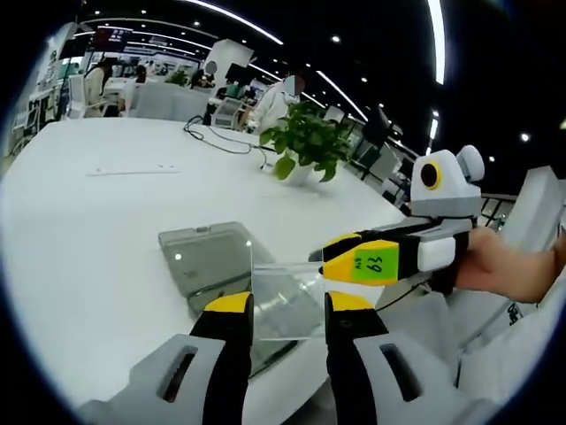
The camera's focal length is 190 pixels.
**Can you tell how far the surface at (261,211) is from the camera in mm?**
474 mm

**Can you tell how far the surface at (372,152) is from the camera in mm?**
1842 mm

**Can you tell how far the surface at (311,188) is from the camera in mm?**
811 mm

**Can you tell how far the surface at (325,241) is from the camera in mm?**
489 mm

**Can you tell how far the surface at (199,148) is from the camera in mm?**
637 mm

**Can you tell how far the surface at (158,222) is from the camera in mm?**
283 mm

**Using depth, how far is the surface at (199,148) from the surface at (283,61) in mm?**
5296 mm

